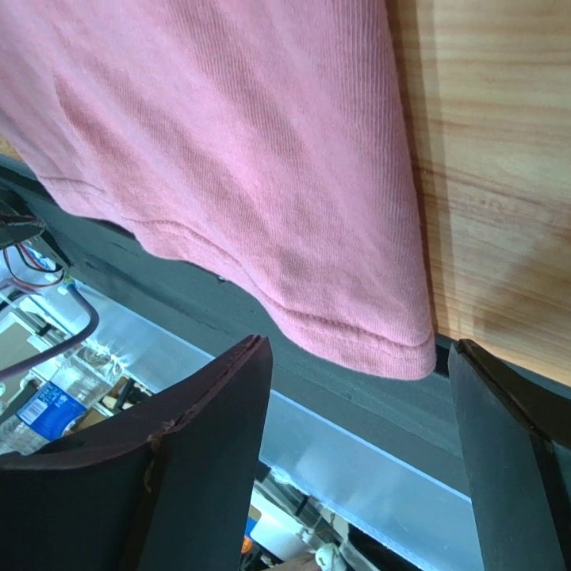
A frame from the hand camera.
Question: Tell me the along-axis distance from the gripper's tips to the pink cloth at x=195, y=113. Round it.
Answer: 4 cm

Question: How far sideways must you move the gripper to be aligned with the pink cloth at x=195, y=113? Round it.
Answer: left 4 cm

